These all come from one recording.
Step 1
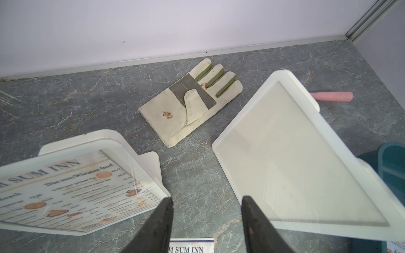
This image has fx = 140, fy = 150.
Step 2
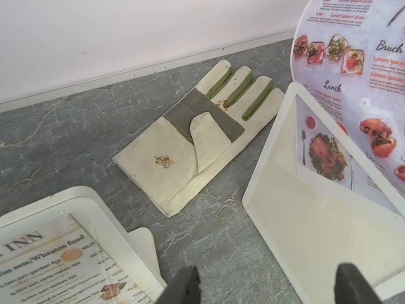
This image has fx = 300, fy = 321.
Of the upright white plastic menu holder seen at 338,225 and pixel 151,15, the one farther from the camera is pixel 151,15.
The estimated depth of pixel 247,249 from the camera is 396 millimeters.
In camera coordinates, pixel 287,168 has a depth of 293 millimeters.
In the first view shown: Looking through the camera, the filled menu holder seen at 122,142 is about 131 millimeters away.
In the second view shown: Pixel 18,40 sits 496 millimeters from the camera.
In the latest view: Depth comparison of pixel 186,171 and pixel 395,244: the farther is pixel 186,171.
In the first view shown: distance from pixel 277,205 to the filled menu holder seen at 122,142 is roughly 222 millimeters
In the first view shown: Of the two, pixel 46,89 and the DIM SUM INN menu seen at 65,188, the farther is pixel 46,89.
